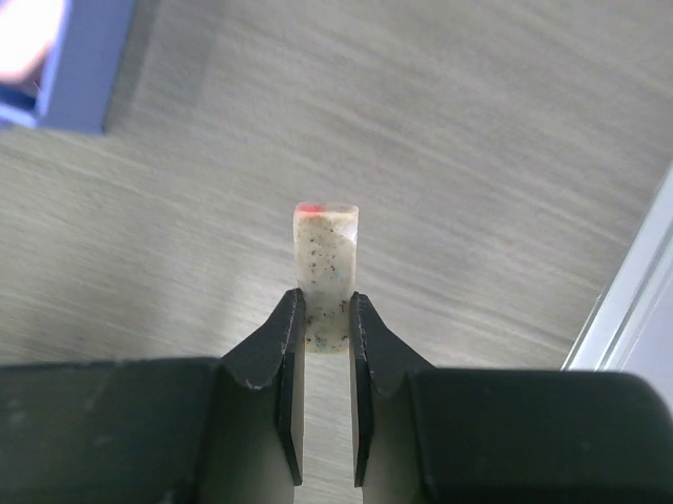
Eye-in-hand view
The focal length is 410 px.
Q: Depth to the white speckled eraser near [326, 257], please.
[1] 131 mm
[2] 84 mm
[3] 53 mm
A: 1
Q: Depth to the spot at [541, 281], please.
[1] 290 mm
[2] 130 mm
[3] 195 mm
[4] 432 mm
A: 1
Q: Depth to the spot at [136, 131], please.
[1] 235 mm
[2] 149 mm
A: 1
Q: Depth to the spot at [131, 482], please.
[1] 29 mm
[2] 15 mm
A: 1
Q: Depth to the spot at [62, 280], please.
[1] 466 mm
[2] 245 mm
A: 2
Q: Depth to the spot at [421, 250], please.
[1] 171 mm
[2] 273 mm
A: 2
